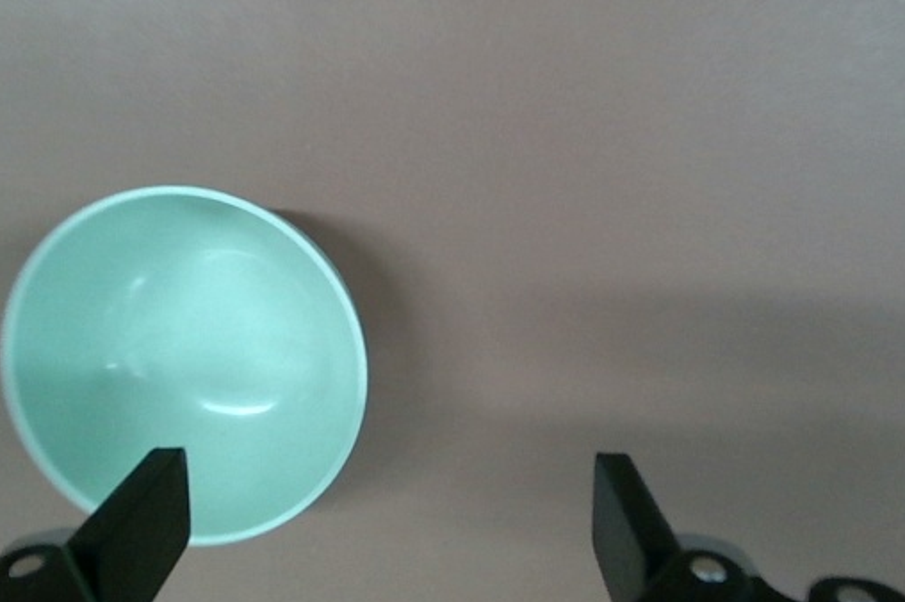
Sideways move to line up with the green bowl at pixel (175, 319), please. (in mm) Number only. Count right as positive.
Answer: -104
Robot self-check: advance 67 mm in gripper direction; still short of the green bowl? Write 1 for yes and 0 for no.
Answer: 1
